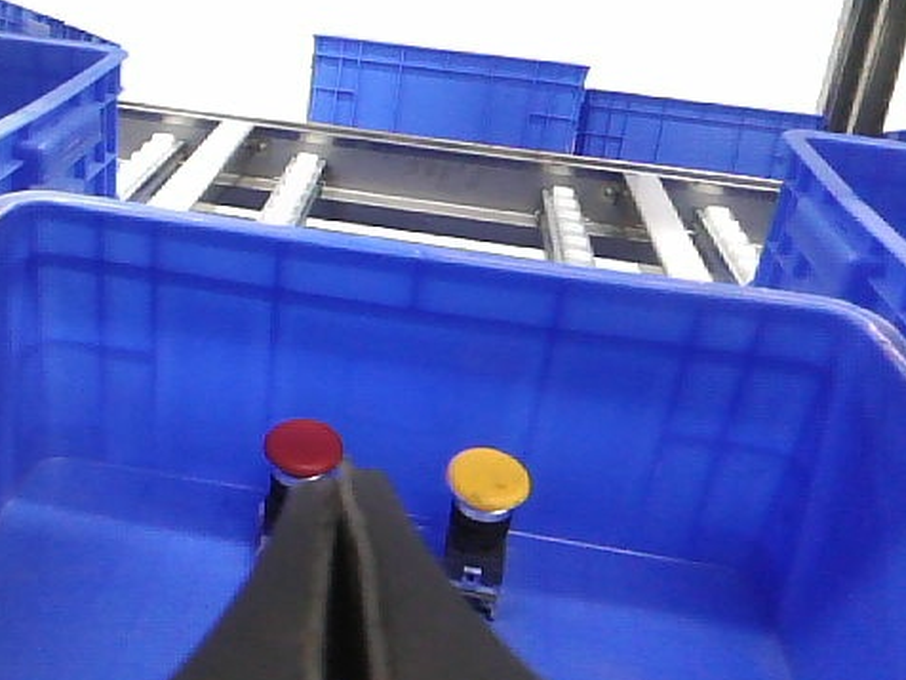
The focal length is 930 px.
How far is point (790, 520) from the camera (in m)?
0.446
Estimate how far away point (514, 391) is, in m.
0.460
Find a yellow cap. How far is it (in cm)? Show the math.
Location: (490, 479)
Endpoints: (448, 480), (530, 480)
Apparent size = 530 - 448 = 82 px
Physical size ≈ 3.7 cm
Depth = focal length · physical size / apparent size = 930 · 3.7 / 82 = 42.0 cm
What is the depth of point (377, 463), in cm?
49.2
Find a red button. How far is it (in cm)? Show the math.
Location: (303, 446)
Endpoints: (265, 449), (343, 449)
Apparent size = 343 - 265 = 78 px
Physical size ≈ 3.6 cm
Depth = focal length · physical size / apparent size = 930 · 3.6 / 78 = 42.9 cm
